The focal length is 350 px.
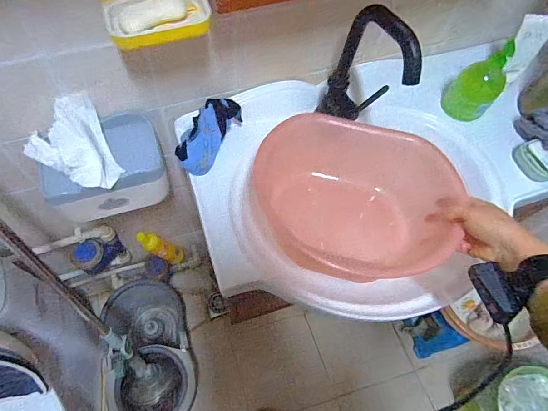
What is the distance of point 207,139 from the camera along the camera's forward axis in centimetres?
63.6

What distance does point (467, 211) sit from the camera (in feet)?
1.77

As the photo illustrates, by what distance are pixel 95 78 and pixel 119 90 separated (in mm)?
42

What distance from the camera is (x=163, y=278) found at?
47.42 inches

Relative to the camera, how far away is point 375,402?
123.9cm

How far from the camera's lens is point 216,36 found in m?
0.58

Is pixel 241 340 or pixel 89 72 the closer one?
pixel 89 72

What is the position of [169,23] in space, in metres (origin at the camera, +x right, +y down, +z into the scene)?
(-0.147, -0.250, 0.476)

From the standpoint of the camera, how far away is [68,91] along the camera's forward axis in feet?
1.81

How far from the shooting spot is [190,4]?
0.48m

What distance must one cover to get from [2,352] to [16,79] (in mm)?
495

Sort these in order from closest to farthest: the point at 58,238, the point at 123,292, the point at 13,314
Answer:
the point at 13,314 < the point at 58,238 < the point at 123,292

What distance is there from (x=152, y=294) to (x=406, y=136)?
94.7cm

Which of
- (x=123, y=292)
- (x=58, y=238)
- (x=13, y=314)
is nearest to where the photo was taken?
(x=13, y=314)

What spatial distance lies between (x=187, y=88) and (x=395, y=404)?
121.0 centimetres

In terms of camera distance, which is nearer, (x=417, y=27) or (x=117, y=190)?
(x=117, y=190)

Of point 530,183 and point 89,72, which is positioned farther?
point 530,183

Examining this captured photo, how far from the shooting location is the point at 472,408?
1093mm

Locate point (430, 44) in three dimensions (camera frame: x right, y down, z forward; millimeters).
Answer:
(316, -333, 782)

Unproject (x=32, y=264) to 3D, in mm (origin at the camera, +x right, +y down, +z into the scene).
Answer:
(-460, 111, 617)

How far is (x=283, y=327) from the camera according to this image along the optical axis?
1.26 m

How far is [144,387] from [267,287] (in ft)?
2.00

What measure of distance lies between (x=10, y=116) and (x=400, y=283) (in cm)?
75.8
